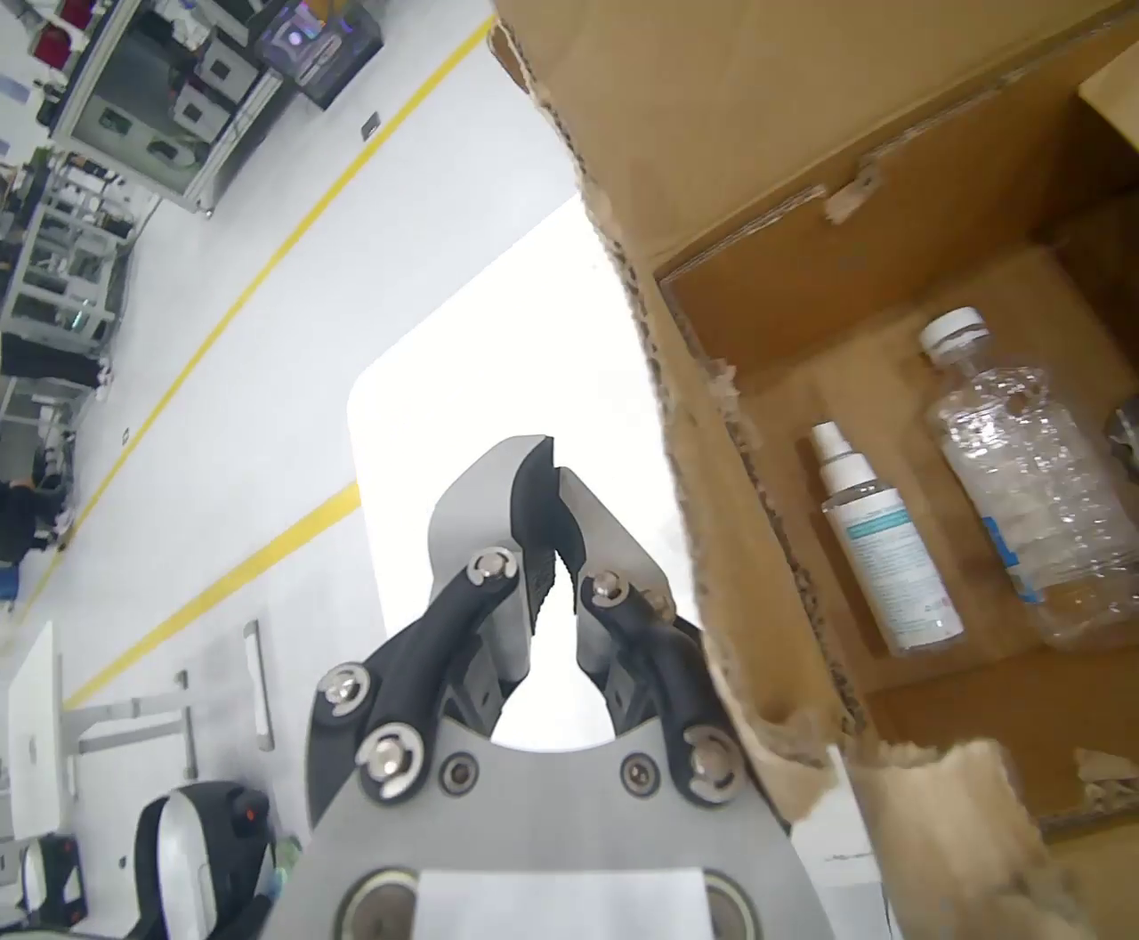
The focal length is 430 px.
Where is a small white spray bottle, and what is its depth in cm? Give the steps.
Location: (884, 553)
Edges: (824, 424), (932, 649)
Apparent span = √((932 - 824)² + (649 - 424)²) = 250 px
Real span ≈ 14.0 cm
Depth = focal length × real span / apparent span = 430 × 14.0 / 250 = 24.1 cm
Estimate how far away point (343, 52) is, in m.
2.014
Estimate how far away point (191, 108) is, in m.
2.259
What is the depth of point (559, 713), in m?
0.356
